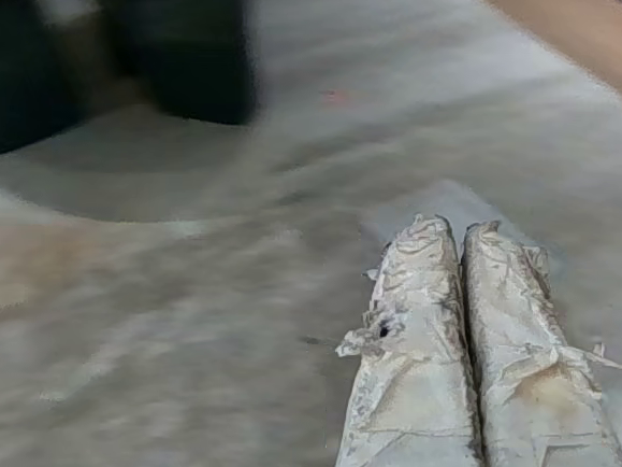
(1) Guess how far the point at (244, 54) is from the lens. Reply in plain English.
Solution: The point at (244, 54) has a depth from the camera of 52.3 in.
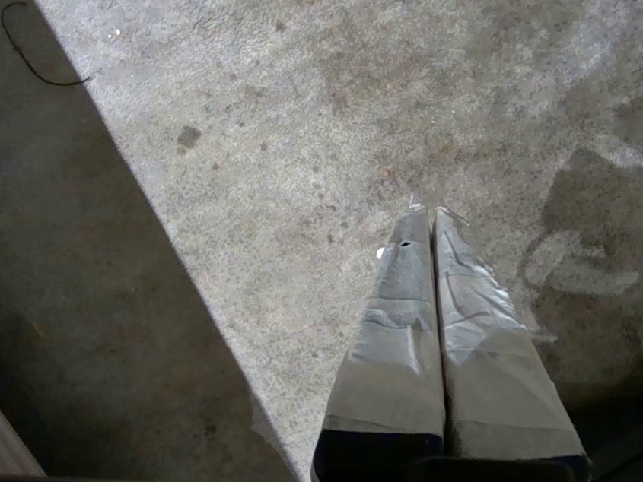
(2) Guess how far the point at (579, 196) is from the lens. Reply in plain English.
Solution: The point at (579, 196) has a depth from the camera of 17.9 in.
